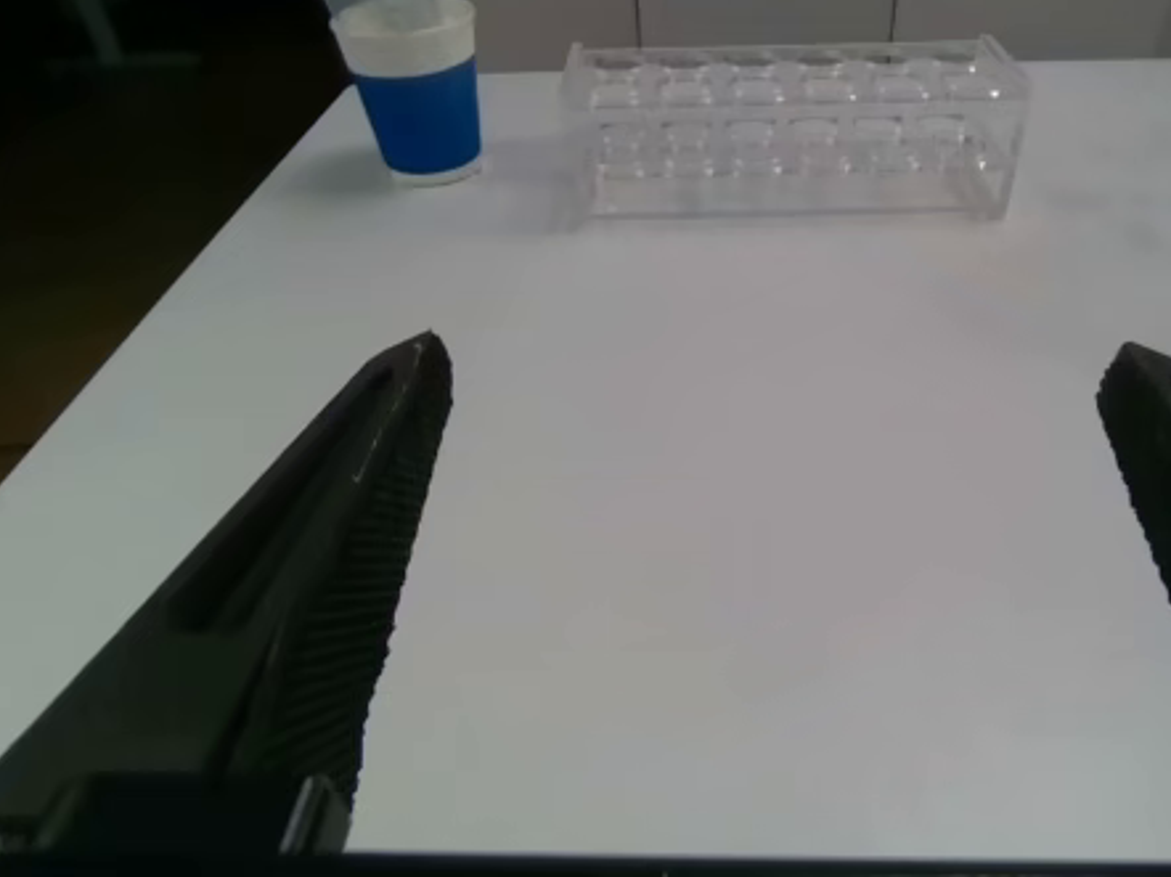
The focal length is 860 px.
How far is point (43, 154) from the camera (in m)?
2.390
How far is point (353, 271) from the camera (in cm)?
43.7
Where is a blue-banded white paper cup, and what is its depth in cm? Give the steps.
Location: (411, 67)
Opposite edges: (404, 34), (419, 184)
Apparent size = √((419 - 404)² + (184 - 34)²) = 151 px
True size ≈ 8.5 cm
Depth = focal length × true size / apparent size = 860 × 8.5 / 151 = 48.4 cm
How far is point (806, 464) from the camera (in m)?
0.324
